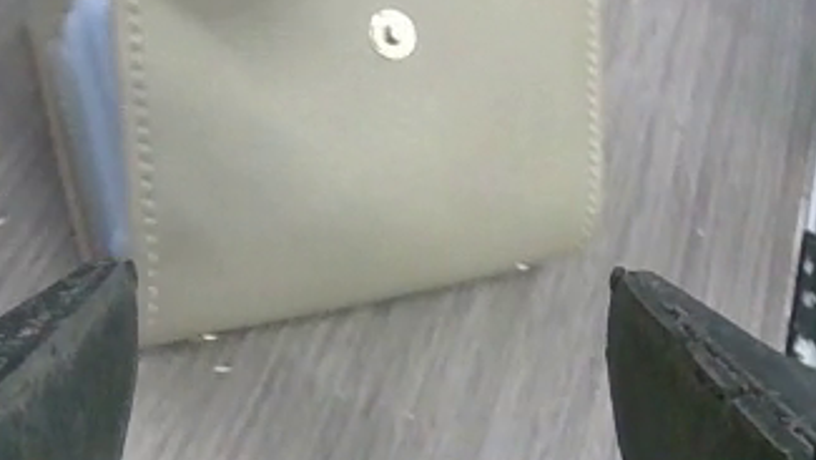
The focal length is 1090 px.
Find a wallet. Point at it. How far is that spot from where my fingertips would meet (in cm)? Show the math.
Where the fingertips would meet: at (370, 293), depth: about 14.9 cm
Wallet: at (325, 99), depth: about 19.5 cm
Ahead = object depth - fingertip depth = 19.5 - 14.9 = 4.6 cm
Right of the fingertips: about -0.9 cm
Down from the fingertips: about -2.9 cm
Straight-line distance = sqrt(ahead^2 + right^2 + down^2) = sqrt(4.6^2 + (-0.9)^2 + (-2.9)^2) = 5.5 cm
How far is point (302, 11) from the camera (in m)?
0.19
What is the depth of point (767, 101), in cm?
31.4
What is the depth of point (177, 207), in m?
0.18
